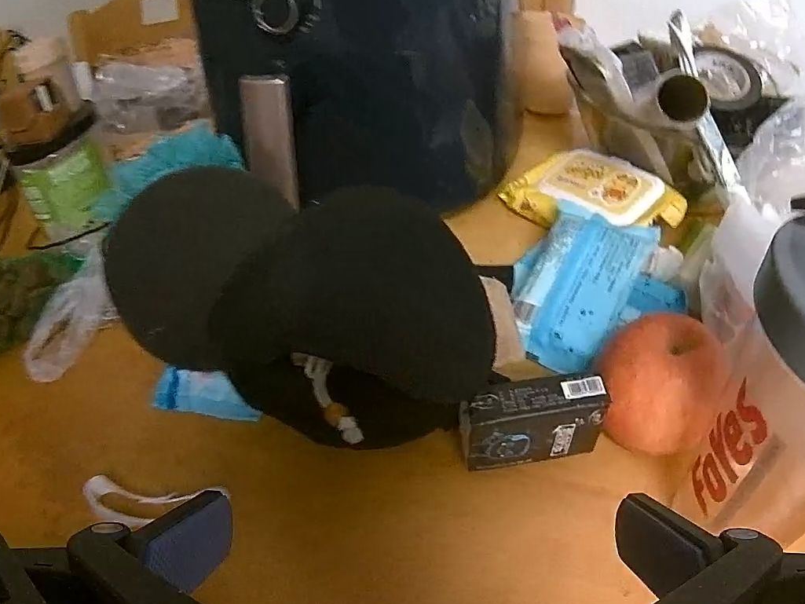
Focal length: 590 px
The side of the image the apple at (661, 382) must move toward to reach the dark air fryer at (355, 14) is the left.
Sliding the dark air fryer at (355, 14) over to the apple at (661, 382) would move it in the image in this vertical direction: down.
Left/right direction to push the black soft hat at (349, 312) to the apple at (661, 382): right.
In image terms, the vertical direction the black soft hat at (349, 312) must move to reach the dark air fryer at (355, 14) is up.
